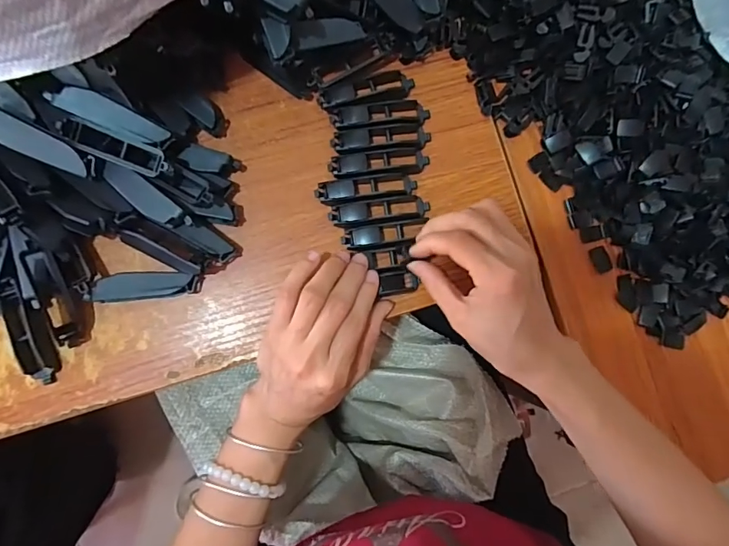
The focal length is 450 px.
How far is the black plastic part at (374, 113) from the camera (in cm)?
35.1
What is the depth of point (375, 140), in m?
0.344
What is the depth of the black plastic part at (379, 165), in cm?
34.9
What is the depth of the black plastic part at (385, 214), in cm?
34.7
